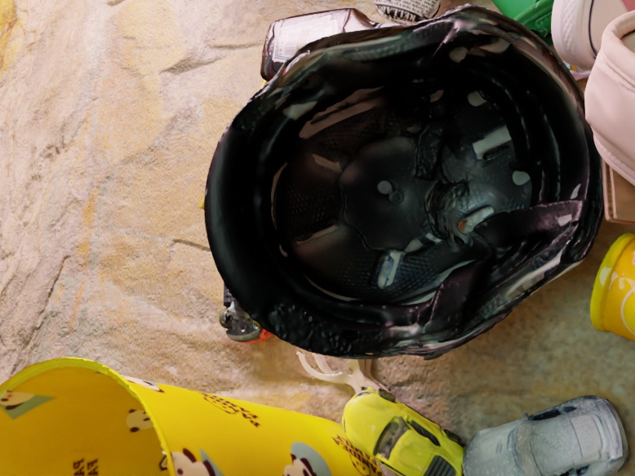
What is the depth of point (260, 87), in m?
0.782
